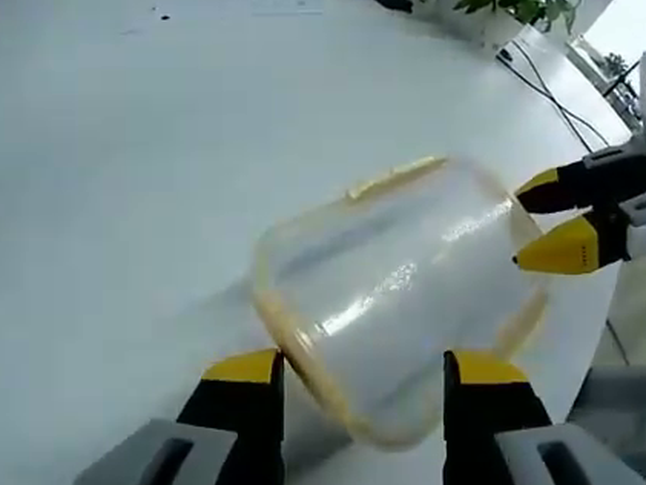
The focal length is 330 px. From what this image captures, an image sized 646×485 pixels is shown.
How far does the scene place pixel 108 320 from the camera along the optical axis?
15.4cm

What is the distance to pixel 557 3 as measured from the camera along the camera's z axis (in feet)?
1.210

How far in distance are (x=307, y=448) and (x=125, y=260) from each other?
0.493 feet

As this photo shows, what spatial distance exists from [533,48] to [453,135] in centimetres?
94.5

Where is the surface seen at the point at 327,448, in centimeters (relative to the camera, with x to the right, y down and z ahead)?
(-0.2, 11.9, 16.0)

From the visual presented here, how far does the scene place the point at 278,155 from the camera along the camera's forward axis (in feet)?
0.795

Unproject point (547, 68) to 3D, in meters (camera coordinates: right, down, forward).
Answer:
(0.709, -0.547, 0.742)

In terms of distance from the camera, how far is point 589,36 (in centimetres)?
295.8

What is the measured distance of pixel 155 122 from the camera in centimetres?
22.0

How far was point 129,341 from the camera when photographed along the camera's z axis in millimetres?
153

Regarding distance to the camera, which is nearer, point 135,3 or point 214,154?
point 214,154

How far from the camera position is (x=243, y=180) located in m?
0.223

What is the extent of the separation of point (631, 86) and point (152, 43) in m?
3.130

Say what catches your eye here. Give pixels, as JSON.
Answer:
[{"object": "clear plastic container", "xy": [388, 277]}, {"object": "white table", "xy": [82, 132]}]

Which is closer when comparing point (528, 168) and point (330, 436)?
point (330, 436)

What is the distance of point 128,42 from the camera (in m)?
0.248

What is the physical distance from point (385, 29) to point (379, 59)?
0.371 ft

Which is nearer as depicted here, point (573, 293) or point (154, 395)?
point (154, 395)
